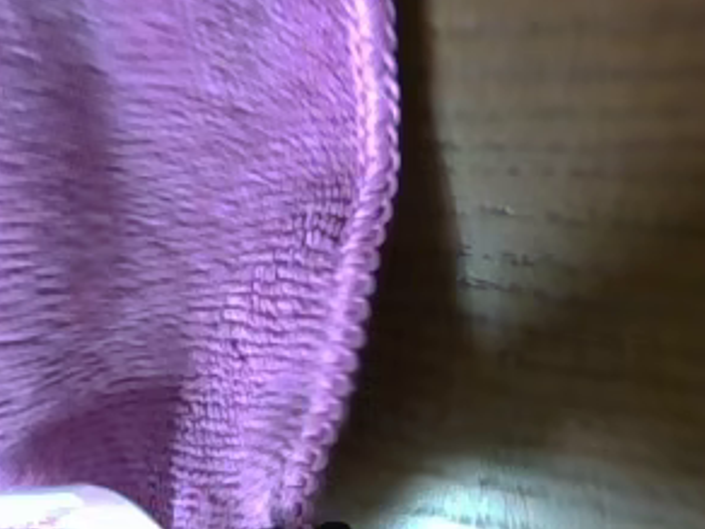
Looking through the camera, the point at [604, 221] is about 9.1 cm away.
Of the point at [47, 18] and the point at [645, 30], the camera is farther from the point at [47, 18].
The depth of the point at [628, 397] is 9.5 cm.
